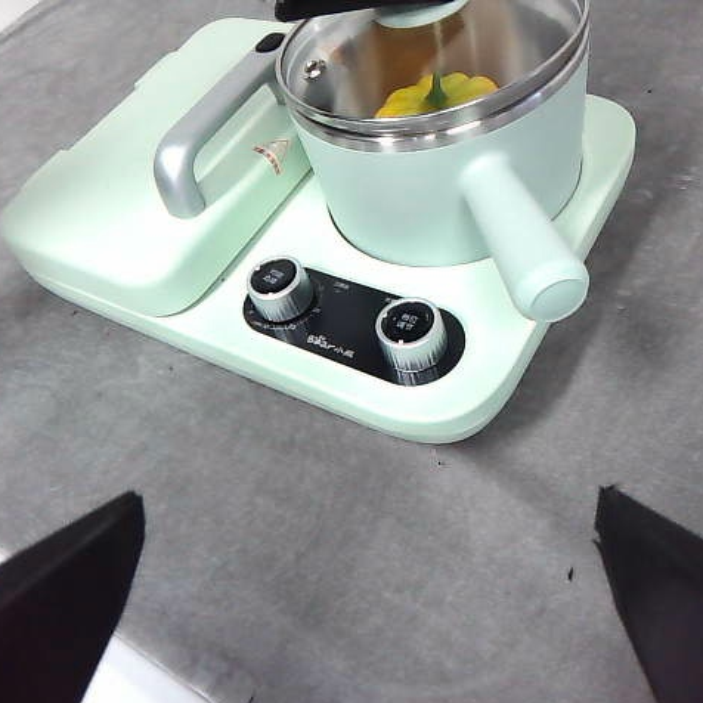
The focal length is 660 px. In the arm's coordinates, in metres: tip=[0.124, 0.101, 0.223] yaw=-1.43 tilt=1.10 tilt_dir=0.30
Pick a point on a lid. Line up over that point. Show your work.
Lid: pixel (330, 61)
Spot straight below the gripper: below the picture
Gap right in the picture ≈ -0.042 m
Gap up in the picture ≈ 0.306 m
Picture right, in the arm's axes = (cos(yaw), sin(yaw)) = (cos(-1.43), sin(-1.43)) = (0.140, -0.990)
Picture up, in the arm's axes = (-sin(yaw), cos(yaw)) = (0.990, 0.140)
Move = gap right * picture right + gap up * picture up = -0.042 * (0.140, -0.990) + 0.306 * (0.990, 0.140) = (0.297, 0.084) m
New position = tip + move = (0.124, 0.101) + (0.297, 0.084) = (0.421, 0.185) m
Distance to move = sqrt(0.297^2 + 0.084^2) = 0.309 m
Lined up before the move (within 0.02 m)? 0.309 >= 0.02, so no
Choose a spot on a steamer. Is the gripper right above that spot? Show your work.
Steamer: pixel (430, 183)
Spot straight below the gripper: below the picture
Gap right in the picture ≈ 0.004 m
Gap up in the picture ≈ 0.212 m
Picture right, in the arm's axes = (cos(yaw), sin(yaw)) = (cos(-1.43), sin(-1.43)) = (0.140, -0.990)
Picture up, in the arm's axes = (-sin(yaw), cos(yaw)) = (0.990, 0.140)
Move = gap right * picture right + gap up * picture up = 0.004 * (0.140, -0.990) + 0.212 * (0.990, 0.140) = (0.210, 0.026) m
New position = tip + move = (0.124, 0.101) + (0.210, 0.026) = (0.334, 0.127) m
Distance to move = sqrt(0.210^2 + 0.026^2) = 0.212 m
Lined up (within 0.02 m)? 0.212 >= 0.02, so no
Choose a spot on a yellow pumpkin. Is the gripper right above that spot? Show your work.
Yellow pumpkin: pixel (433, 96)
Spot straight below the gripper: below the picture
Gap right in the picture ≈ 0.010 m
Gap up in the picture ≈ 0.275 m
Picture right, in the arm's axes = (cos(yaw), sin(yaw)) = (cos(-1.43), sin(-1.43)) = (0.140, -0.990)
Picture up, in the arm's axes = (-sin(yaw), cos(yaw)) = (0.990, 0.140)
Move = gap right * picture right + gap up * picture up = 0.010 * (0.140, -0.990) + 0.275 * (0.990, 0.140) = (0.274, 0.029) m
New position = tip + move = (0.124, 0.101) + (0.274, 0.029) = (0.398, 0.130) m
Distance to move = sqrt(0.274^2 + 0.029^2) = 0.276 m
Lined up (within 0.02 m)? 0.276 >= 0.02, so no
